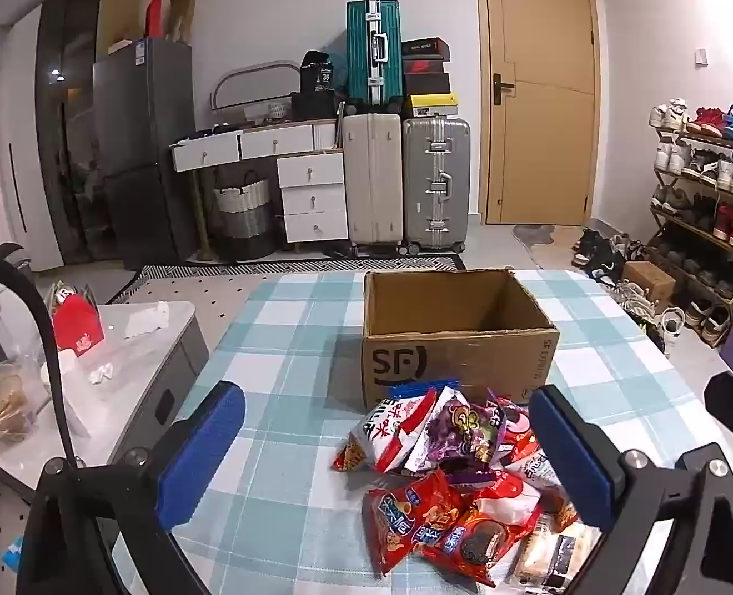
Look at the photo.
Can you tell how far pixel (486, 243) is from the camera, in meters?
About 2.35 meters.
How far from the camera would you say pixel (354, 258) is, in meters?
About 2.21 meters.
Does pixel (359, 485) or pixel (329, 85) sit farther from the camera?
Pixel (329, 85).
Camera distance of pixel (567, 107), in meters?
About 2.17 meters.
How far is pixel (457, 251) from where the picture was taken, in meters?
About 2.24 meters.
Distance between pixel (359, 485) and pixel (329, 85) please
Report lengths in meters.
About 2.37 meters.
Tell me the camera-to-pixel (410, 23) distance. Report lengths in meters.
About 1.93 meters.
